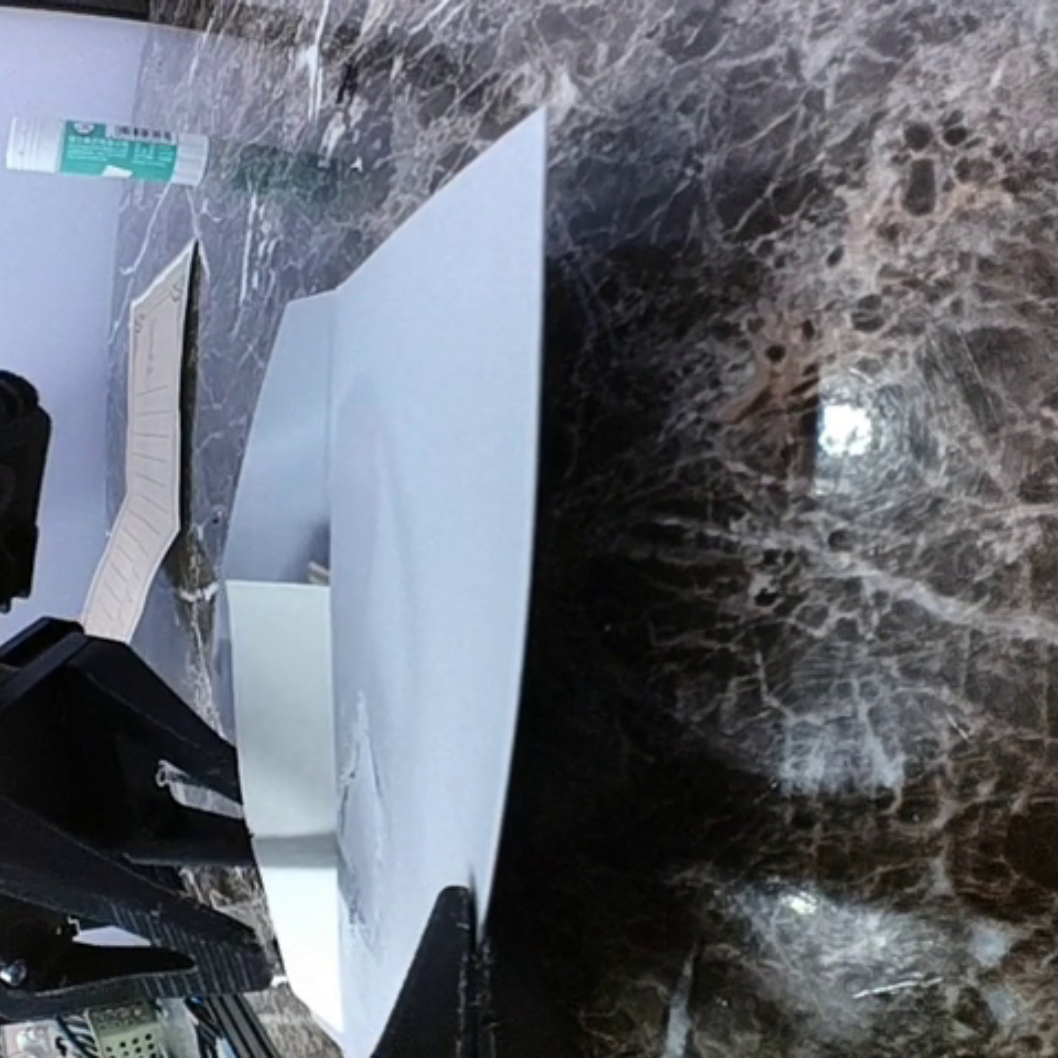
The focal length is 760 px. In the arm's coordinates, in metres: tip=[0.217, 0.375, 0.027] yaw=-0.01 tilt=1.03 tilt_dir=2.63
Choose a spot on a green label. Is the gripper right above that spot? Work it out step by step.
Green label: pixel (128, 153)
Where the gripper would land: (581, 876)
Gap right in the image ≈ -0.232 m
Gap up in the image ≈ 0.209 m
Image right, in the arm's axes = (cos(yaw), sin(yaw)) = (cos(-0.01), sin(-0.01)) = (1.000, -0.010)
Image up, in the arm's axes = (-sin(yaw), cos(yaw)) = (0.010, 1.000)
Move = gap right · image right + gap up · image up = -0.232 · (1.000, -0.010) + 0.209 · (0.010, 1.000) = (-0.230, 0.211) m
New position = tip + move = (0.217, 0.375) + (-0.230, 0.211) = (-0.013, 0.586) m
Length of the move = √((-0.230)² + 0.211²) = 0.312 m
Lined up (within 0.02 m)? 0.312 ≥ 0.02, so no
